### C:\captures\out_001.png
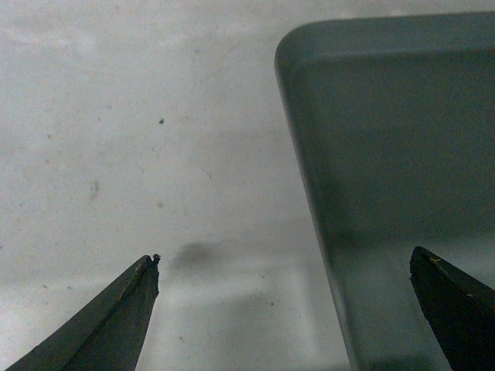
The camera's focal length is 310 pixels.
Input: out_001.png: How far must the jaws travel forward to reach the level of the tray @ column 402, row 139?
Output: about 2.5 in
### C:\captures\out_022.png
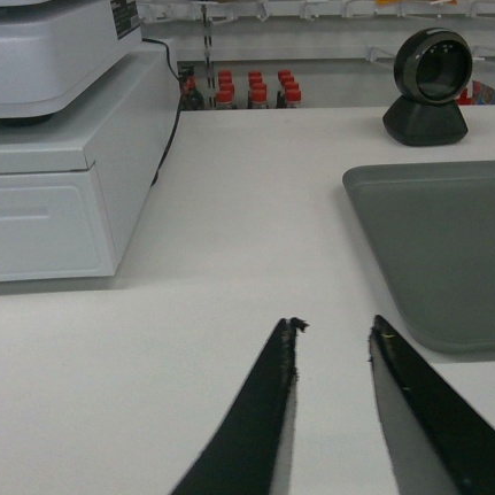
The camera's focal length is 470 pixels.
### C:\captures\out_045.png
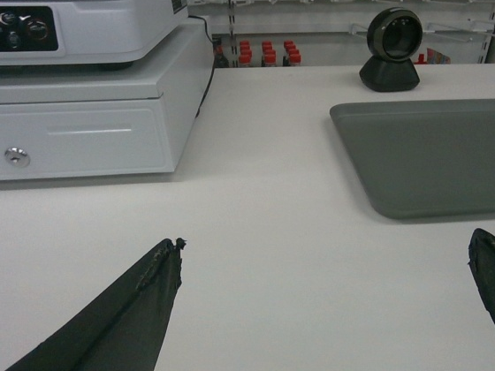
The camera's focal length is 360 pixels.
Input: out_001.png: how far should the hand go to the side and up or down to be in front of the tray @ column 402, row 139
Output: right by 2.4 in / up by 0.7 in
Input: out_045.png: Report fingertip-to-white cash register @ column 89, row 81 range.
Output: about 12.6 in
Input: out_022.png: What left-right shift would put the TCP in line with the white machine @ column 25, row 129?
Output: left by 7.0 in
